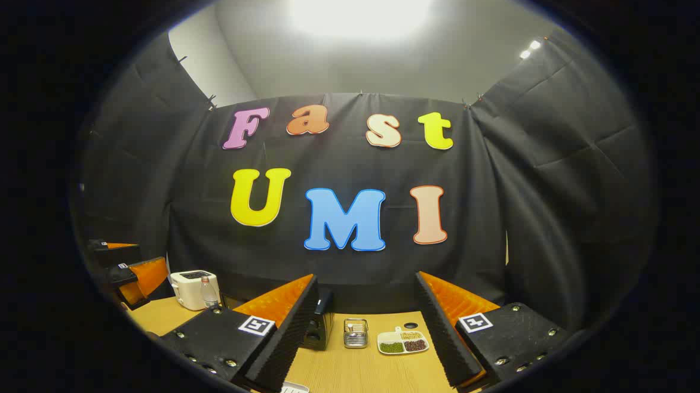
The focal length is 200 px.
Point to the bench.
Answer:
[361, 374]

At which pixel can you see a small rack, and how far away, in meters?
(355,333), 0.438 meters

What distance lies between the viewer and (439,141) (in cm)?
90.9

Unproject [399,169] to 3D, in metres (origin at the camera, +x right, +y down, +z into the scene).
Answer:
(0.231, -0.142, 0.862)

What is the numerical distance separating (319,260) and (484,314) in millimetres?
757

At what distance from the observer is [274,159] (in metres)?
0.884

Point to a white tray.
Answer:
(292, 389)

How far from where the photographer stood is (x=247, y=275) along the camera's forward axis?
732 millimetres

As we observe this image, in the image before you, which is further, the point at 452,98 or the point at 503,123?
the point at 452,98

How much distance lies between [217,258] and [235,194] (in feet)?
1.273

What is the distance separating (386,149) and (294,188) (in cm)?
48.2

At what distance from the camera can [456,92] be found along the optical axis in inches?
43.01

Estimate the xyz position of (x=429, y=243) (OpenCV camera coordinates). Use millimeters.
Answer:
(340, 230, 756)

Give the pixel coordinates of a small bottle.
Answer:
(206, 293)

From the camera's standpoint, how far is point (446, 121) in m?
0.953

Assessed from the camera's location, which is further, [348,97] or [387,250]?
[348,97]

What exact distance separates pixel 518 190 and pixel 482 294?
0.602 metres

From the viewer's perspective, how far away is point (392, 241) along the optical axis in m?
0.767

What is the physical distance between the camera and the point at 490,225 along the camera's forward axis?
728 mm

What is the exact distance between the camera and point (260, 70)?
1513 millimetres

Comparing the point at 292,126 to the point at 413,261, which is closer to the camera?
the point at 413,261
